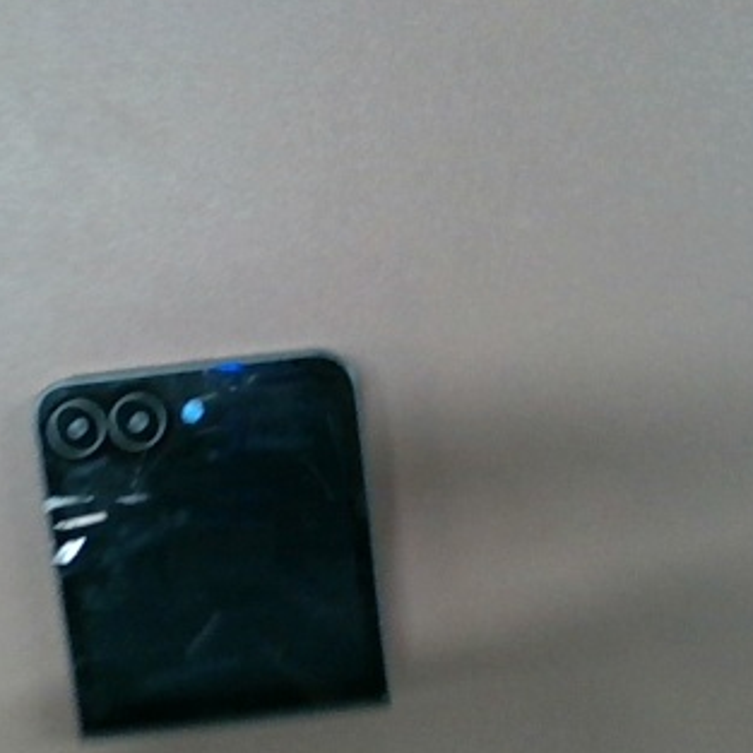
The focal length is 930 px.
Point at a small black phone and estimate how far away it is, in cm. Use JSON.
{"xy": [208, 523], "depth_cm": 21.4}
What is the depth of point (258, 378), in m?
0.210
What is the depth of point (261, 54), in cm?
20.5
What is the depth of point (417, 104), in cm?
20.6
